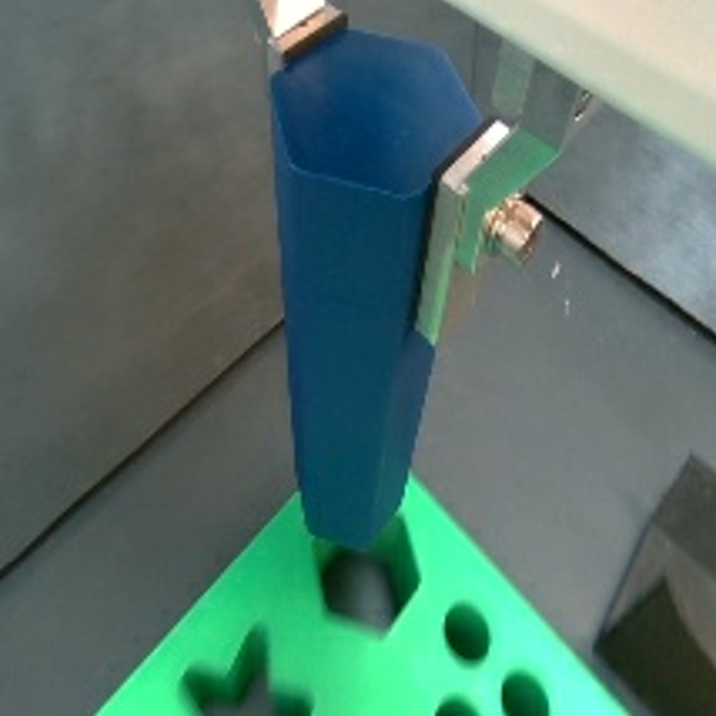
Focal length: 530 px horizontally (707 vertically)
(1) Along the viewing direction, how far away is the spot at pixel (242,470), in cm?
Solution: 32.6 cm.
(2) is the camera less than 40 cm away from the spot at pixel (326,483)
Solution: Yes.
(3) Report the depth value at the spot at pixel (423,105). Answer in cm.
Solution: 12.5 cm.
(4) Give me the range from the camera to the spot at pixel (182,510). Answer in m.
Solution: 0.309 m.
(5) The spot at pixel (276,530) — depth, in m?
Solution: 0.257 m.
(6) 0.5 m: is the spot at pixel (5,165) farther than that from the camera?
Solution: No.
